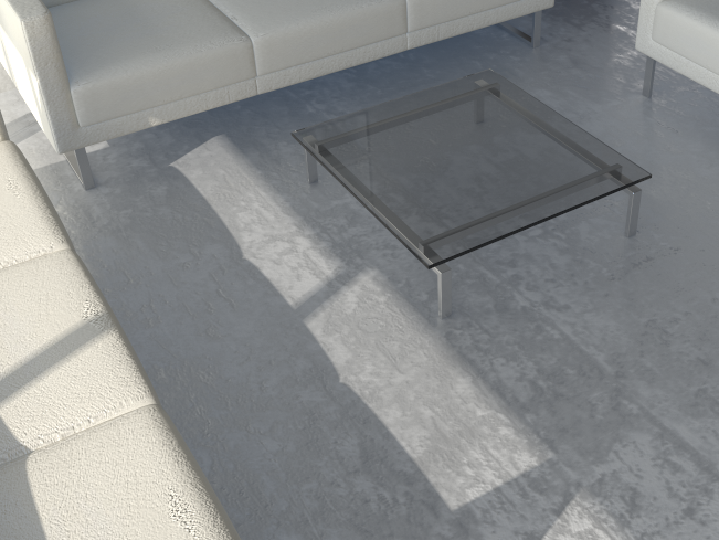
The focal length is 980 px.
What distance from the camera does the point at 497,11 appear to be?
350 cm

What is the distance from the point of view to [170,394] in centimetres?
238

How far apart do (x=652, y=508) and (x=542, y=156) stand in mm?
1095

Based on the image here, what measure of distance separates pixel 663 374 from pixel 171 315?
1.26 m

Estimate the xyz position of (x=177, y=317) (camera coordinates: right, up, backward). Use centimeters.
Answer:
(-47, -12, -260)

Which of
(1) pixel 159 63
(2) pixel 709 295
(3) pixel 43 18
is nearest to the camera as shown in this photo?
(2) pixel 709 295

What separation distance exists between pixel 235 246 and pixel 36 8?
863mm

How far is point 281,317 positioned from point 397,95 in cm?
121

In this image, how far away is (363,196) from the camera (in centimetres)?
265

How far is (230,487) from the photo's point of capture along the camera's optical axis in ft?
7.05

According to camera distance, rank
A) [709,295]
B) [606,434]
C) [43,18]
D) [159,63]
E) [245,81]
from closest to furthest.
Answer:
[606,434] → [709,295] → [43,18] → [159,63] → [245,81]

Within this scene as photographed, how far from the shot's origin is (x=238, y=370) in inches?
95.5

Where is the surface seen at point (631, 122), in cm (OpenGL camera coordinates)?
(91, 50, -323)

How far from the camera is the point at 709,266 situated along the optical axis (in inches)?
103

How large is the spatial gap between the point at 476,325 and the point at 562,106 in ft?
3.84

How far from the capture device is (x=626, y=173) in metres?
2.66

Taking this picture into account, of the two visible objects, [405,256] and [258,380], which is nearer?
[258,380]

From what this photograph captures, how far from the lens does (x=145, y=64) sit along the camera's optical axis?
294 cm

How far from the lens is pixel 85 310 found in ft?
6.74

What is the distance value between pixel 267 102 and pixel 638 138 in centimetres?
129

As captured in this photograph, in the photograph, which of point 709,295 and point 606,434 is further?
point 709,295

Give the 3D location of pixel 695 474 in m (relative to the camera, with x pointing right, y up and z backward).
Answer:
(0.72, -0.44, -2.09)

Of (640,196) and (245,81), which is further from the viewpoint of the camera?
(245,81)
